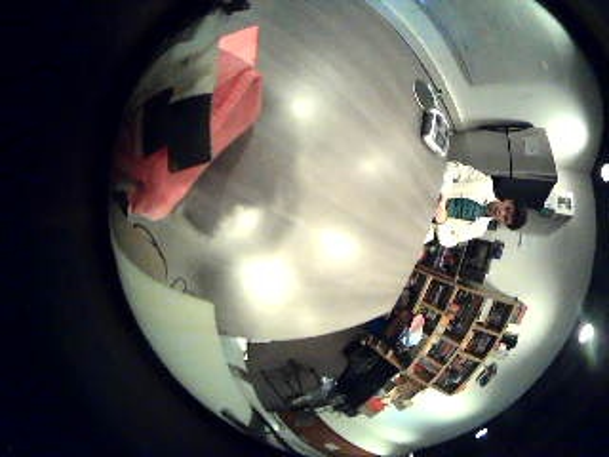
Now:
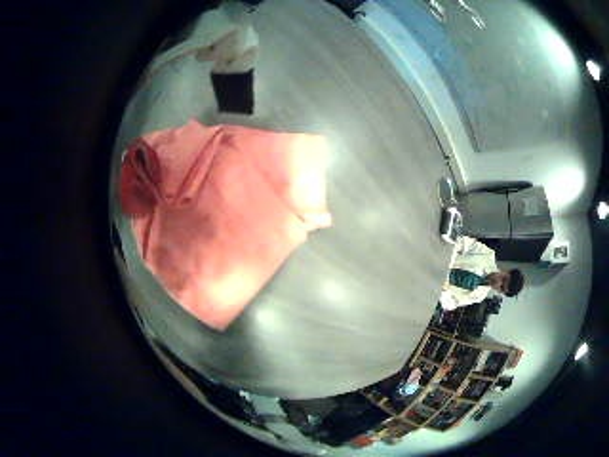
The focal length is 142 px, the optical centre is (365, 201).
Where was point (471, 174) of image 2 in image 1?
[467, 110]
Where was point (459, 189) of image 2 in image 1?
[456, 127]
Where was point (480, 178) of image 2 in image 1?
[477, 114]
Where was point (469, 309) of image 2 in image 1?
[469, 253]
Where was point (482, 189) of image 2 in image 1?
[481, 127]
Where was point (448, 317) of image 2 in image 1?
[448, 261]
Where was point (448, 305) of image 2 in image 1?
[446, 242]
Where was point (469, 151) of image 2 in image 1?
[462, 84]
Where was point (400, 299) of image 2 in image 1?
[368, 197]
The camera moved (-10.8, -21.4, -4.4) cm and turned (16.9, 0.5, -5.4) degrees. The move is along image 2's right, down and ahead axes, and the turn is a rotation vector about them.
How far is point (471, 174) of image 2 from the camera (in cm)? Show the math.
Same point in image 1: (467, 110)
Lens distortion: too large to triangulate
Depth by eye ≈ 169.7 cm
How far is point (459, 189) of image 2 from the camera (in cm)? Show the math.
Same point in image 1: (456, 127)
Lens distortion: too large to triangulate
Depth by eye ≈ 197.6 cm
